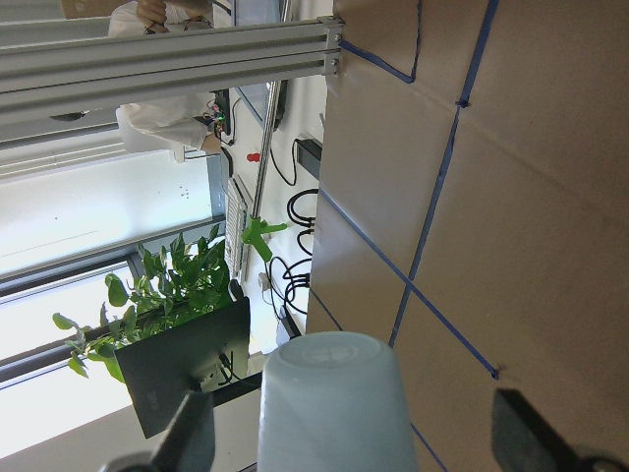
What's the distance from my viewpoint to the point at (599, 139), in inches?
13.4 inches

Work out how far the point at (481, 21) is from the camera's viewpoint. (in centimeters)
40.0 centimeters

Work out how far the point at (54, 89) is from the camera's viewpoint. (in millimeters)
444 millimeters

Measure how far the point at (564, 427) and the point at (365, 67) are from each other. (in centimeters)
45.0 centimeters

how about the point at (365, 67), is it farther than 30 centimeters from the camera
Yes

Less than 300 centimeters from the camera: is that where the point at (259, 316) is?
Yes

